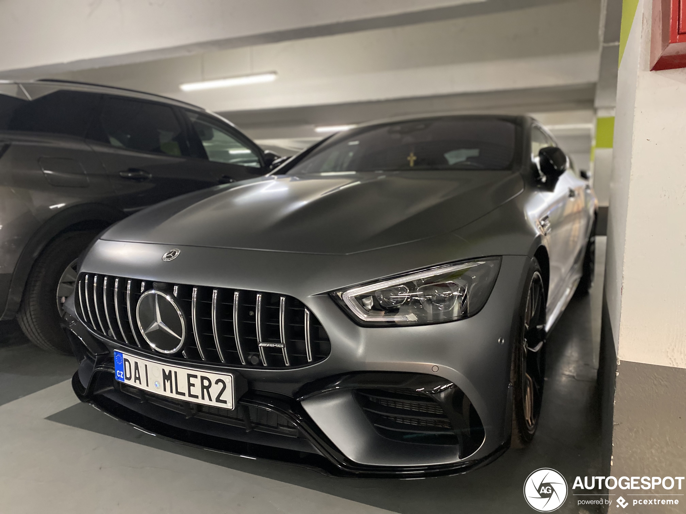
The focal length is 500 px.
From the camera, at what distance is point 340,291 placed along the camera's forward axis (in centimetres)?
125

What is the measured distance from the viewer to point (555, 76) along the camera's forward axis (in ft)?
25.3

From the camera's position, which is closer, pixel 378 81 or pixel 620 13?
pixel 620 13

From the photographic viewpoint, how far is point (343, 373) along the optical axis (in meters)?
1.24

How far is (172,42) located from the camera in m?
5.32

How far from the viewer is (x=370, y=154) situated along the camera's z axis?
98.7 inches

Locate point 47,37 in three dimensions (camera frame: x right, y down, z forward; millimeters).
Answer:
(-3674, -2725, 6273)

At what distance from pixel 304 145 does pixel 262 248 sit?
21.0 metres

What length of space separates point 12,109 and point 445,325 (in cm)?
221

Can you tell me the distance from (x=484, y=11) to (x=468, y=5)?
0.78 ft

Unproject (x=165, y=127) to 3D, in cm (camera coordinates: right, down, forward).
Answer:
(-108, -79, 307)

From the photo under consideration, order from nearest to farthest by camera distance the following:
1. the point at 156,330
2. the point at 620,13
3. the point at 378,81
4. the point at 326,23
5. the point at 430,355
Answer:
1. the point at 430,355
2. the point at 156,330
3. the point at 620,13
4. the point at 326,23
5. the point at 378,81

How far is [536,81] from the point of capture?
7816 mm

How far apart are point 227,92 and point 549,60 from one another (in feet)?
21.3

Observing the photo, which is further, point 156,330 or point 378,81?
point 378,81

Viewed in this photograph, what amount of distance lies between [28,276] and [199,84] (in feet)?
27.6

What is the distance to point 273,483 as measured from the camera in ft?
4.82

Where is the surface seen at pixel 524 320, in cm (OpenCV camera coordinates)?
(50, 18, 140)

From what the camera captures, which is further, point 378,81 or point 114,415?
point 378,81

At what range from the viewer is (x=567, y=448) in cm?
163

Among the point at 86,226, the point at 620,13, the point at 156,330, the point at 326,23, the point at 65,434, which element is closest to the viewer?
the point at 156,330

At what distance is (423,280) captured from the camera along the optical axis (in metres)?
1.27

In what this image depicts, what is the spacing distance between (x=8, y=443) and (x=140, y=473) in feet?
1.77
